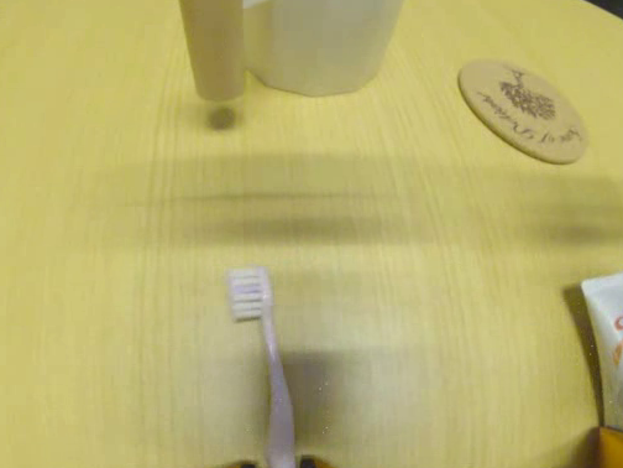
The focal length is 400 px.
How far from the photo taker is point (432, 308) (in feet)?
0.535

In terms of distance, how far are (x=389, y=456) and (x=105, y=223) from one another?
17.5 cm

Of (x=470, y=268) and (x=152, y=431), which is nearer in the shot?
(x=152, y=431)

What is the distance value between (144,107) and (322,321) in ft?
0.554

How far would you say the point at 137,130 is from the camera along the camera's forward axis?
0.644 feet

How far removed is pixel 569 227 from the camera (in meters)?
0.190

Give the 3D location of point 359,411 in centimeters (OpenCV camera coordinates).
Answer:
(2.1, 7.9, 14.1)

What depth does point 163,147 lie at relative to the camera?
0.191 m

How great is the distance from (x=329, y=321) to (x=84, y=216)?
13.1cm

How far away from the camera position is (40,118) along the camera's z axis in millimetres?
201

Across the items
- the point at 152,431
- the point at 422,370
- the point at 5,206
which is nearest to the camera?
the point at 152,431

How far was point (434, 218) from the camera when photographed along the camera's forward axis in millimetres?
183

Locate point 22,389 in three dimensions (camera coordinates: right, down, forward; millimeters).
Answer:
(-131, 75, 129)

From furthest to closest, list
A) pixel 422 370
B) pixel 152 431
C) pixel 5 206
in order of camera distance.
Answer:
pixel 5 206 → pixel 422 370 → pixel 152 431

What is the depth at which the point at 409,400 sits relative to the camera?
0.144 metres

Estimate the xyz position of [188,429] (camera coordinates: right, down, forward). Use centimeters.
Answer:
(-4.8, 8.6, 13.1)

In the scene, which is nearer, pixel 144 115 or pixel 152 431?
pixel 152 431

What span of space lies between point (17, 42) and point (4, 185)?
0.703 ft

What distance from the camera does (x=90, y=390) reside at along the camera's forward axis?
0.438ft

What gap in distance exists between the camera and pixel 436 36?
25.7 cm
